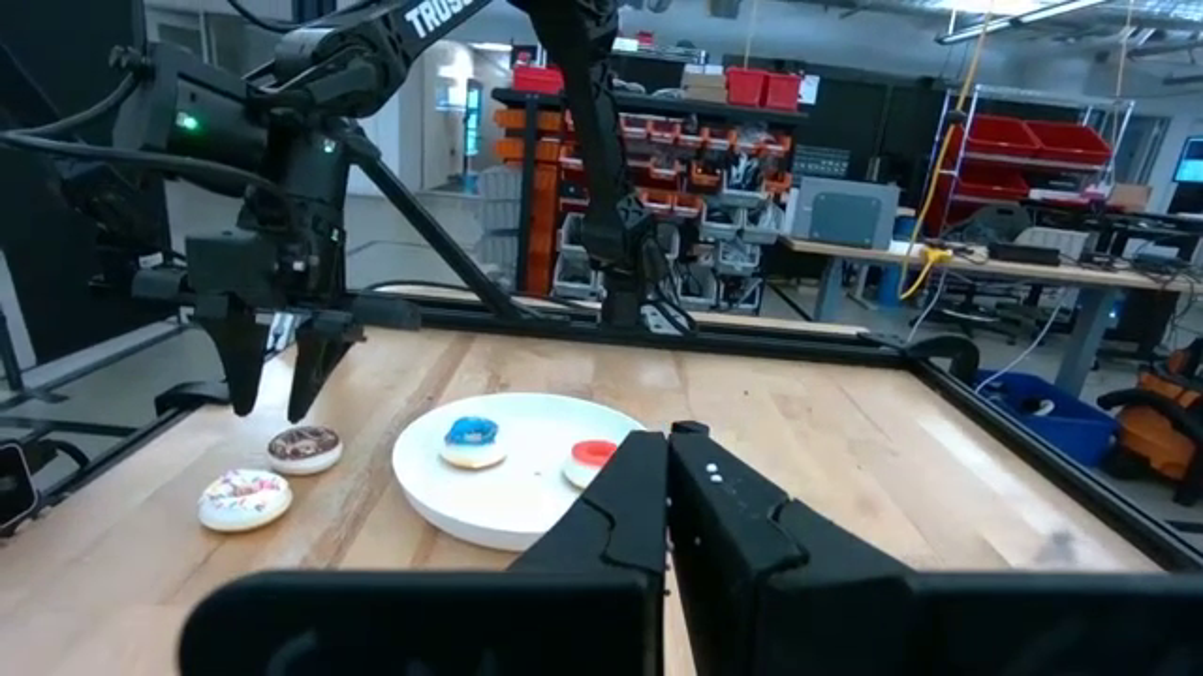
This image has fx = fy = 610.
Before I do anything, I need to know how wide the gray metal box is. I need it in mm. Probably around 199 mm.
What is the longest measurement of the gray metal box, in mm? Roughly 321 mm at its longest.
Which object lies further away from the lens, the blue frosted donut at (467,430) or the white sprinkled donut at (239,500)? The blue frosted donut lies farther out.
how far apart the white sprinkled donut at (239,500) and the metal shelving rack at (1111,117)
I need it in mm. 4888 mm or so.
